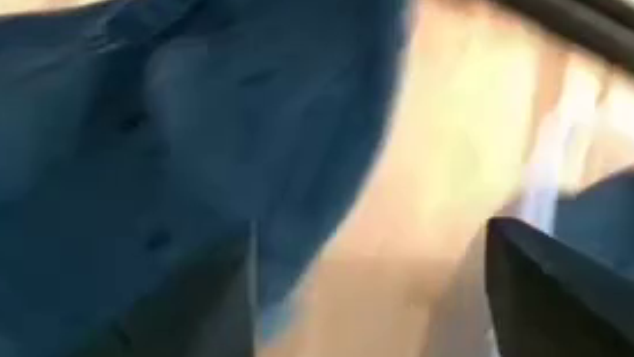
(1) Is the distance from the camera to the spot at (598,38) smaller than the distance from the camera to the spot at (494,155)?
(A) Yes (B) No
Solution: B
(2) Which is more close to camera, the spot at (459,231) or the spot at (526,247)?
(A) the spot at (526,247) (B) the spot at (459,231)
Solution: A
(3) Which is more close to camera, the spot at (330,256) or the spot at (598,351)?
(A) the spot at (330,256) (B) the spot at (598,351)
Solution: B
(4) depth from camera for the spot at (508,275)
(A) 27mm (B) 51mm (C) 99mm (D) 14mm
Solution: C
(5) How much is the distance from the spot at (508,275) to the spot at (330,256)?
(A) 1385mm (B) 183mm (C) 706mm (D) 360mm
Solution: D
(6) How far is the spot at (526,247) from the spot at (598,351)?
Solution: 21mm.
